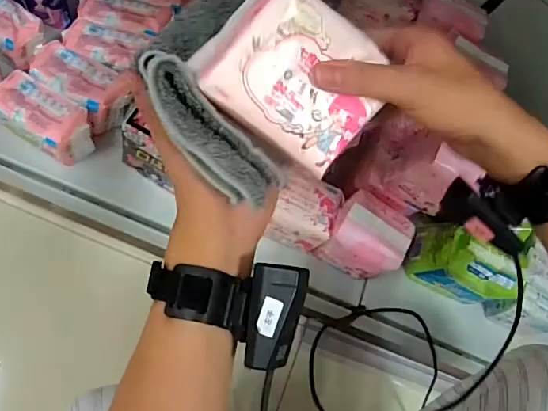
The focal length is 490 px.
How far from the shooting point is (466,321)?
0.667 meters

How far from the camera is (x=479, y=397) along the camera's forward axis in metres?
0.433

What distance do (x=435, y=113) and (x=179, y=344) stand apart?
21.3cm

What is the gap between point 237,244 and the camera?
1.065 ft

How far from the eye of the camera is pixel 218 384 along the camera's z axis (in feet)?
0.985

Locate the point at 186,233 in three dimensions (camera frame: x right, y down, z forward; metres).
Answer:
(-0.057, 0.018, 0.317)

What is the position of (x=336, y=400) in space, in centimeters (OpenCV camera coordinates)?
(10.7, 32.5, 76.7)

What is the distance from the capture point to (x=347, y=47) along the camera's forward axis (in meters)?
0.287

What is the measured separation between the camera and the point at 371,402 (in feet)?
2.532

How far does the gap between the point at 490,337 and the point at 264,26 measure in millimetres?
596

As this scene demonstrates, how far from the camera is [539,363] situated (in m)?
0.413

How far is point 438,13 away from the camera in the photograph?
1.851 feet

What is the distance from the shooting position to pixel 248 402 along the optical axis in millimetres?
697

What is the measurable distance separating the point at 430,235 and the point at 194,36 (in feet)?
1.361

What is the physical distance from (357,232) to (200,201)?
0.273m

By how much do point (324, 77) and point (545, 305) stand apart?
21.38 inches

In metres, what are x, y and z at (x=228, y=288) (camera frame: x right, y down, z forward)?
(-0.030, 0.054, 0.314)
